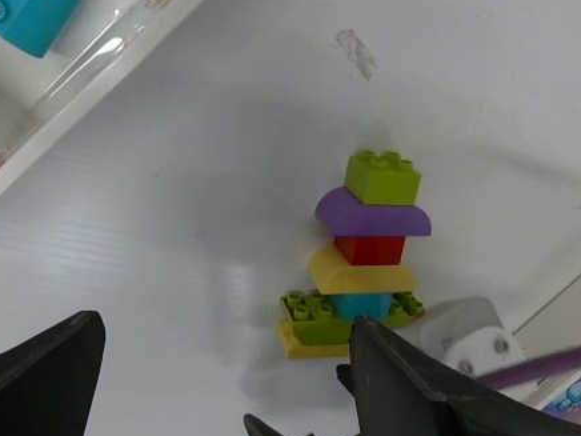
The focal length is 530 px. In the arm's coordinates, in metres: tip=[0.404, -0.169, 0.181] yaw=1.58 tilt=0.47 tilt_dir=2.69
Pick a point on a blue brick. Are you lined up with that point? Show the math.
Blue brick: pixel (352, 306)
Where the gripper would land: (168, 168)
Error right in the image: about 0.106 m
Error up in the image: about -0.085 m
Image right, in the arm's axes = (cos(yaw), sin(yaw)) = (cos(1.58), sin(1.58)) = (-0.009, 1.000)
Image up, in the arm's axes = (-sin(yaw), cos(yaw)) = (-1.000, -0.009)
Move = error right * image right + error up * image up = 0.106 * (-0.009, 1.000) + (-0.085) * (-1.000, -0.009) = (0.084, 0.107) m
Target = tip + move = (0.404, -0.169) + (0.084, 0.107) = (0.488, -0.062) m
Distance to move = sqrt(0.084^2 + 0.107^2) = 0.136 m
Lined up (within 0.02 m)? 0.136 >= 0.02, so no
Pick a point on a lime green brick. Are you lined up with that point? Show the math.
Lime green brick: pixel (381, 179)
Where the gripper would land: (168, 168)
Error right in the image: about 0.115 m
Error up in the image: about -0.004 m
Image right, in the arm's axes = (cos(yaw), sin(yaw)) = (cos(1.58), sin(1.58)) = (-0.009, 1.000)
Image up, in the arm's axes = (-sin(yaw), cos(yaw)) = (-1.000, -0.009)
Move = error right * image right + error up * image up = 0.115 * (-0.009, 1.000) + (-0.004) * (-1.000, -0.009) = (0.003, 0.115) m
Target = tip + move = (0.404, -0.169) + (0.003, 0.115) = (0.407, -0.054) m
Distance to move = sqrt(0.003^2 + 0.115^2) = 0.115 m
Lined up (within 0.02 m)? 0.115 >= 0.02, so no
